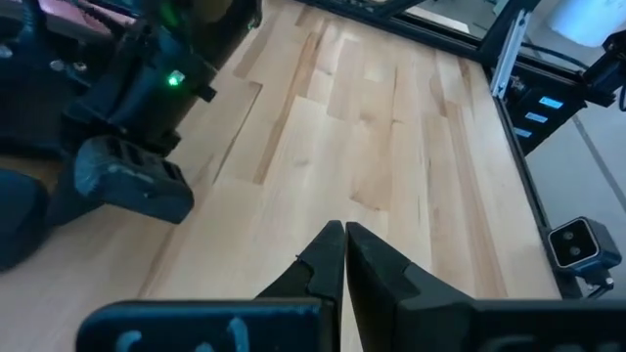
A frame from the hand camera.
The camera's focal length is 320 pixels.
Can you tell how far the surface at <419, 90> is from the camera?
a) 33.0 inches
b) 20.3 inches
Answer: b
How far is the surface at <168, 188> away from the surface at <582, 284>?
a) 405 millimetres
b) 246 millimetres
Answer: a
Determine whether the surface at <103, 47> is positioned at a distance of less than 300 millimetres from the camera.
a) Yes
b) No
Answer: a
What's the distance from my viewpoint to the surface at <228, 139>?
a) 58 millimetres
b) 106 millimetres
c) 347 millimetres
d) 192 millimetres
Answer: c
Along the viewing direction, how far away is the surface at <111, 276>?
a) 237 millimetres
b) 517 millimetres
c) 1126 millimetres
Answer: a
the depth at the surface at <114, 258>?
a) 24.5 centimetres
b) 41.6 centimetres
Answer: a
